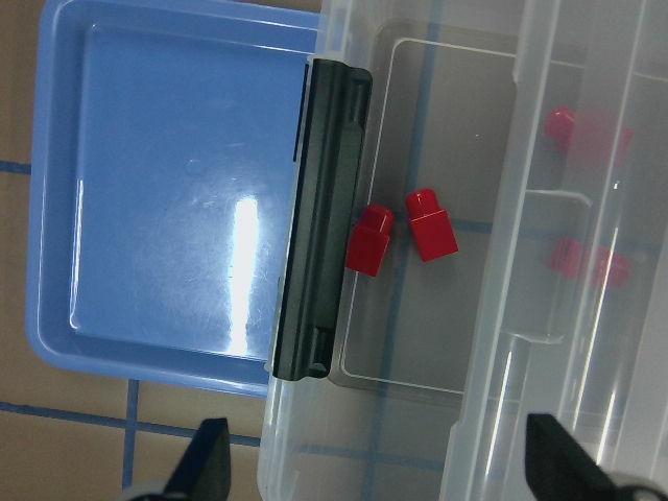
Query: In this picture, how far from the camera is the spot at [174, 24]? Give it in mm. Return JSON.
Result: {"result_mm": 412}
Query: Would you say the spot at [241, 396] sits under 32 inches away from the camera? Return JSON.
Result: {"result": true}
